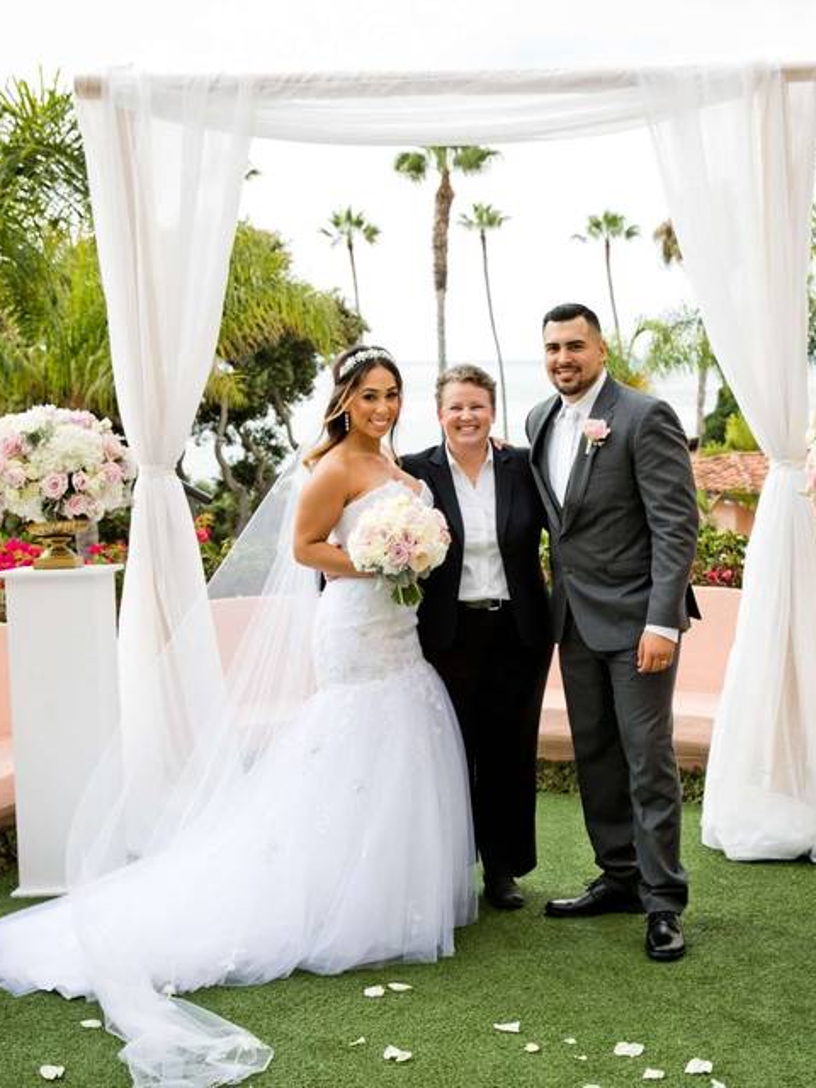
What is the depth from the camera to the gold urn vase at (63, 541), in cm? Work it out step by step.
Opposite edges: (28, 529), (88, 529)
Physical size across the line of sight ≈ 21.2 cm
Size in pixels = 88 - 28 = 60 px
Focal length ≈ 1290 px
Distance = focal length · physical size / size in pixels = 1290 · 21.2 / 60 = 455.8 cm
